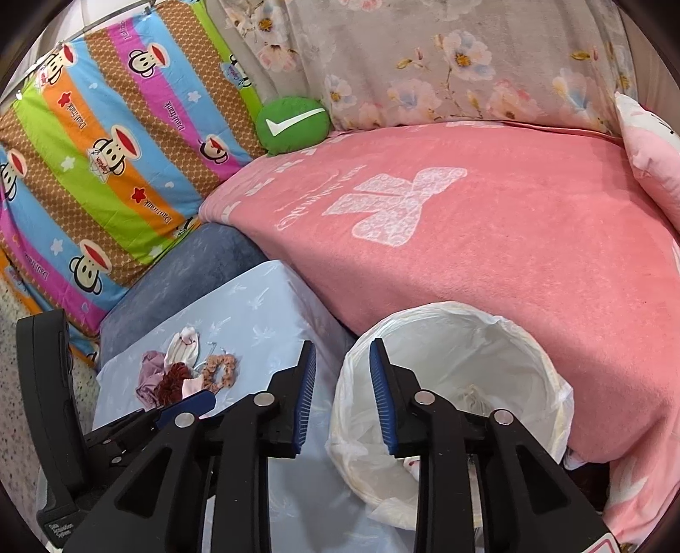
Find out if pixel [326, 306] is farther than 30cm from the camera
Answer yes or no.
Yes.

Does pixel [250, 222] appear deeper in the image than pixel [339, 461]? Answer yes or no.
Yes.

Now find how far pixel [250, 222] is from pixel [229, 270].
~20.5cm

Of the two, pixel [417, 144] and pixel [229, 270], which one is farther back?
Pixel [229, 270], I'd say.

Distance of pixel [523, 332] from camera < 50cm? Answer yes or no.
Yes.

